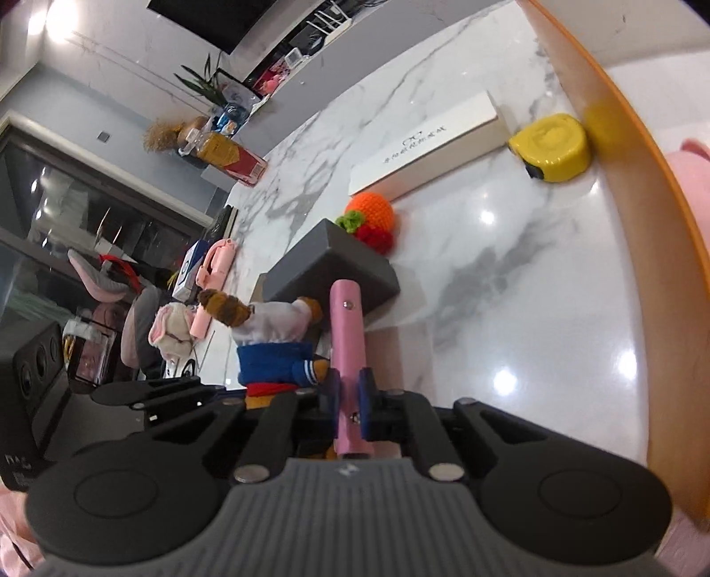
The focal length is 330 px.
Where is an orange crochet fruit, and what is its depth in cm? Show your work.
Location: (373, 205)
Edges: (352, 198), (394, 221)
Size in the image = √((394 - 352)² + (221 - 198)²) = 48 px
Real size ≈ 4.0 cm
Distance = focal length × real size / size in the image = 330 × 4.0 / 48 = 27.5 cm
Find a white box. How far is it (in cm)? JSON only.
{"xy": [447, 141], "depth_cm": 23.7}
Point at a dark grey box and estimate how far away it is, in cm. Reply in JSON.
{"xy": [326, 255], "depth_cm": 21.1}
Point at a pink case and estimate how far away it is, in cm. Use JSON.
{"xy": [346, 307], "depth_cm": 17.4}
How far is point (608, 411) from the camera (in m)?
0.12
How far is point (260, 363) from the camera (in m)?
0.20
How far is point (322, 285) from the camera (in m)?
0.23
